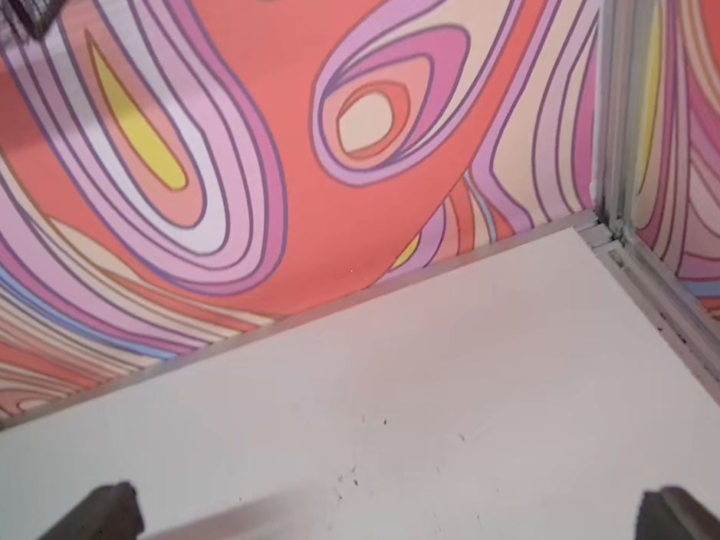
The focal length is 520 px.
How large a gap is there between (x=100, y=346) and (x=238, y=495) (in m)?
0.252

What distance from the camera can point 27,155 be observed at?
0.483m

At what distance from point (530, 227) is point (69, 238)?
1.666ft

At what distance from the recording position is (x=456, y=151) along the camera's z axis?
1.785 feet

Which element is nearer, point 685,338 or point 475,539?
point 475,539

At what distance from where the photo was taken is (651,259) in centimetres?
56.2

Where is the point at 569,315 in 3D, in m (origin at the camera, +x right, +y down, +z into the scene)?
(0.217, 0.042, 0.521)

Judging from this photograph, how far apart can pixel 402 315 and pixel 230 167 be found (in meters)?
0.235

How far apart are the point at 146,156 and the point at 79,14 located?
0.401ft

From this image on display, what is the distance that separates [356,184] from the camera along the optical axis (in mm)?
549

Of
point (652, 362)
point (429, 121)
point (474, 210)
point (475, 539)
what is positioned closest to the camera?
point (475, 539)

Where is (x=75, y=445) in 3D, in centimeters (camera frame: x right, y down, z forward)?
(-29.2, 16.6, 57.9)

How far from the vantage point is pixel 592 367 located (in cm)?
47.5

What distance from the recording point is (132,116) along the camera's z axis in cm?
47.5

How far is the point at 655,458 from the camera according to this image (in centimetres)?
40.6

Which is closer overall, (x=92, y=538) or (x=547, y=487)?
(x=92, y=538)

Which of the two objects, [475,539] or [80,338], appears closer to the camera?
[475,539]

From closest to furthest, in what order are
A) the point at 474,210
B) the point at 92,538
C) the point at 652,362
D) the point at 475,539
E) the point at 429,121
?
the point at 92,538 → the point at 475,539 → the point at 652,362 → the point at 429,121 → the point at 474,210

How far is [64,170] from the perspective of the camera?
1.631 feet

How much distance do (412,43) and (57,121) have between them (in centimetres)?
32.2

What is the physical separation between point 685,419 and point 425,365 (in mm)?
234

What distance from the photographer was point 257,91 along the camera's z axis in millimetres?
475

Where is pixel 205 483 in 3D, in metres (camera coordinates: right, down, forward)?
(-0.138, 0.179, 0.503)
